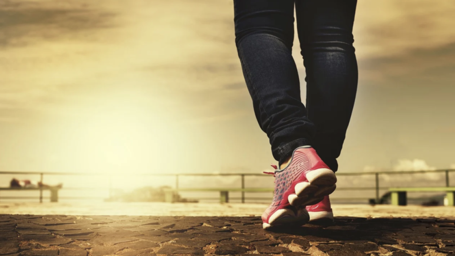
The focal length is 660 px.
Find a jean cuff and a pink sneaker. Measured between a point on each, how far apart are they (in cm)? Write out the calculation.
Jean cuff: at (289, 149), depth ~ 162.6 cm
Pink sneaker: at (298, 189), depth ~ 155.5 cm
Offset in the image plane ~ 9.3 cm
Depth offset = 162.6 - 155.5 = 7.1 cm
Distance = sqrt(offset in the image plane**2 + depth offset**2) = sqrt(9.3**2 + 7.1**2) = 11.7 cm
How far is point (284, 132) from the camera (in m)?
1.619
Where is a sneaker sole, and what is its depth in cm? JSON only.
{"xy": [313, 188], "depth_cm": 155.0}
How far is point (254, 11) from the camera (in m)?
1.724
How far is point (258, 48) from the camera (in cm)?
169.7
